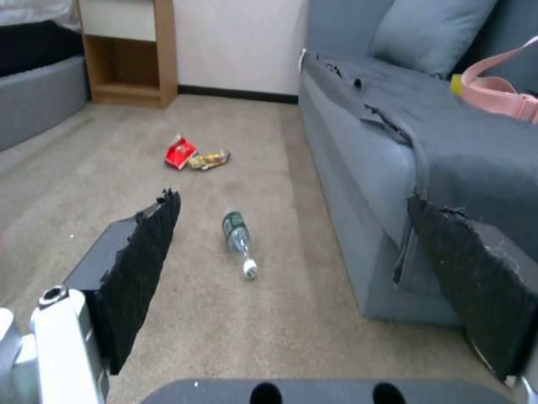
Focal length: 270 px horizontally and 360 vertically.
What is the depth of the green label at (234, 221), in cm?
69.4
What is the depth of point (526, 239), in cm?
43.9
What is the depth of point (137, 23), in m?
1.394
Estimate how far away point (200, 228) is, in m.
0.785
